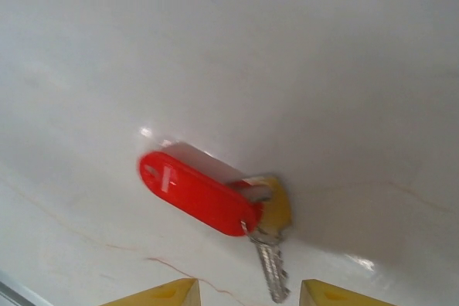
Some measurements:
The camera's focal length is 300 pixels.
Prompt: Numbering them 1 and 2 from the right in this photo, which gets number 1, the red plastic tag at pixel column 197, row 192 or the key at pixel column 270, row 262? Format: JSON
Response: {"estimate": "the key"}

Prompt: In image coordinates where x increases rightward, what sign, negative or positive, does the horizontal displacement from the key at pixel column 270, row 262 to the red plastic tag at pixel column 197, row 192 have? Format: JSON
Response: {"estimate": "negative"}

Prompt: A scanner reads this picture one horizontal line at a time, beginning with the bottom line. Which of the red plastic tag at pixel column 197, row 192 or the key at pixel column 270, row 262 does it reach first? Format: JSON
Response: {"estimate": "the key"}

